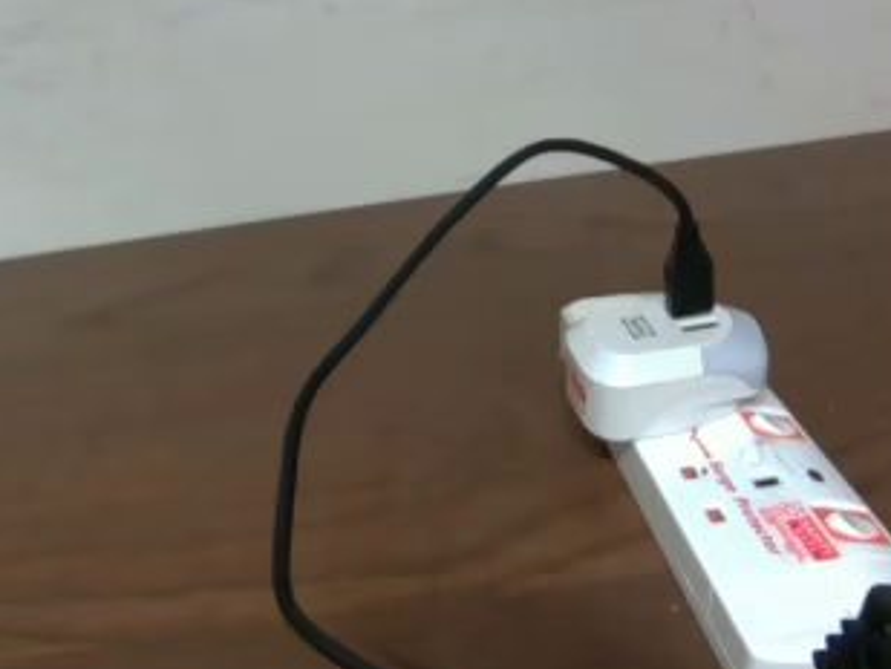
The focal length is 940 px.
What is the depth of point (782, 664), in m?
0.25
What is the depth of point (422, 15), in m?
0.55
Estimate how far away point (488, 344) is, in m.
0.44
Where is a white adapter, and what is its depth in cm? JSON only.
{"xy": [777, 543], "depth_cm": 28.0}
